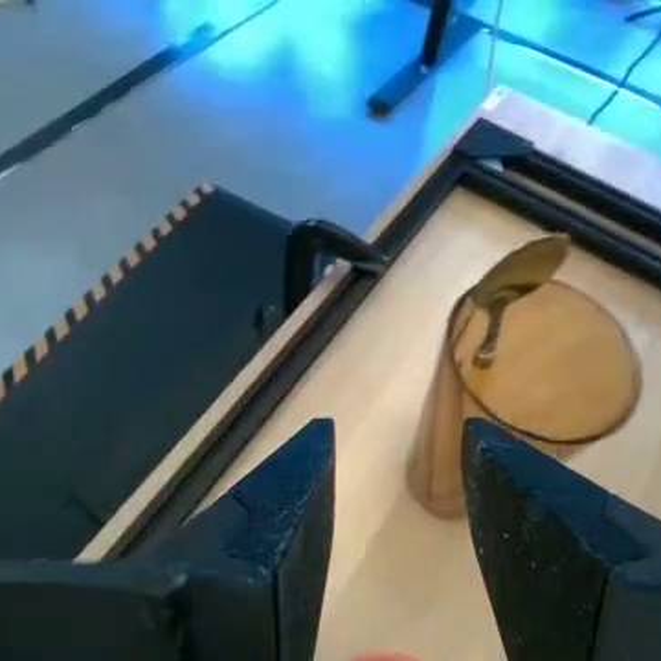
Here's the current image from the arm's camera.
Where along the depth axis is the metal spoon at (516, 278), counting from the camera?
(1) 18.8 cm (2) 8.4 cm (3) 12.5 cm (4) 28.2 cm
4
For alignment with the metal spoon at (516, 278), is a left correction of the hand required?
(1) Yes (2) No
2
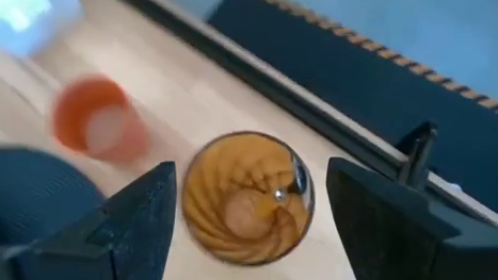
Where along the depth axis is the tumbler at (246, 197), counting from the camera?
(1) 21.7 cm (2) 38.5 cm (3) 12.2 cm
2
